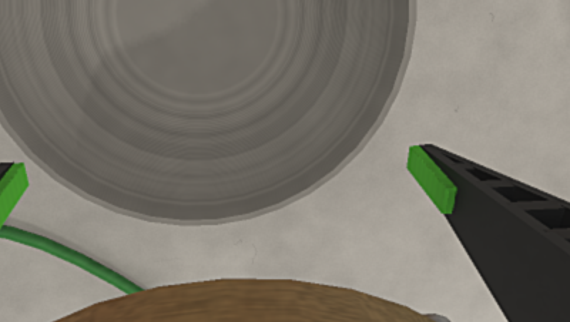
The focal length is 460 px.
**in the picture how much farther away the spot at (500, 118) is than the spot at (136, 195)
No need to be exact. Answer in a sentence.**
The depth gap between the spot at (136, 195) and the farther spot at (500, 118) is 6 centimeters.

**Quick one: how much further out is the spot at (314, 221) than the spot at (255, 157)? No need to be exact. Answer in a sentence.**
Seen from the camera, the spot at (314, 221) lies further off than the spot at (255, 157) by about 5 centimeters.

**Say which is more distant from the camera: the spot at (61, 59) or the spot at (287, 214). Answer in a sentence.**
Of the spot at (61, 59) and the spot at (287, 214), the one farther from the camera is the spot at (287, 214).

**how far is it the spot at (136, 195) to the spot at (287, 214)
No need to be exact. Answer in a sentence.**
The distance from the spot at (136, 195) to the spot at (287, 214) is 9 centimeters.

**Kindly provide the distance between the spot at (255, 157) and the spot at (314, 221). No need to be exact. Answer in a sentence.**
The 3D distance between the spot at (255, 157) and the spot at (314, 221) comes to 7 centimeters.

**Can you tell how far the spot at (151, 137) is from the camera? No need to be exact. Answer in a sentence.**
The camera is separated from the spot at (151, 137) by 21 centimeters.

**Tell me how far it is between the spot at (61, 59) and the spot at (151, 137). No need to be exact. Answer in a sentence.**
Measured in 3D, the distance from the spot at (61, 59) to the spot at (151, 137) is 5 centimeters.

